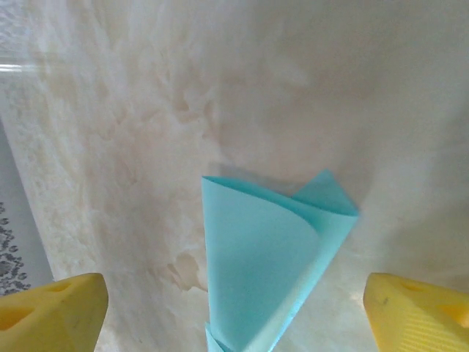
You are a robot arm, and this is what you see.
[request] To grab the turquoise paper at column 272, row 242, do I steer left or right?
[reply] right
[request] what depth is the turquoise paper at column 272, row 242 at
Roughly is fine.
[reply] about 124 mm
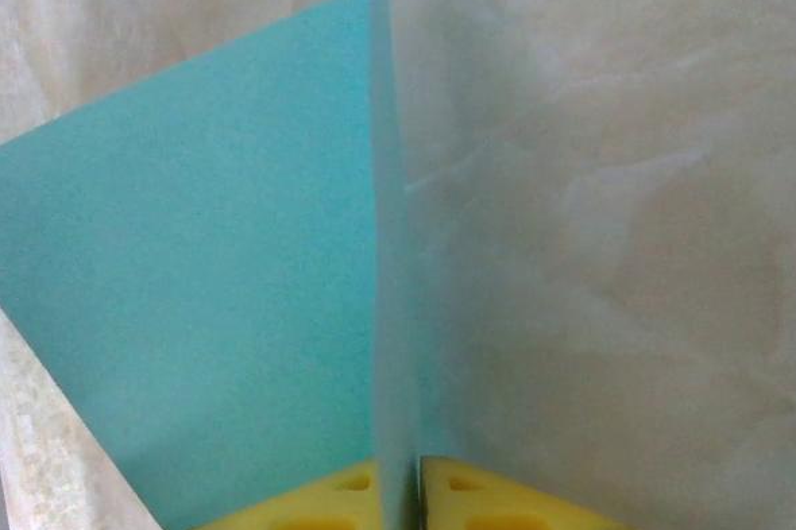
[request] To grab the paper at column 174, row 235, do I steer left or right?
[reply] left
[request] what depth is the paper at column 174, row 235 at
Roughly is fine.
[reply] about 102 mm
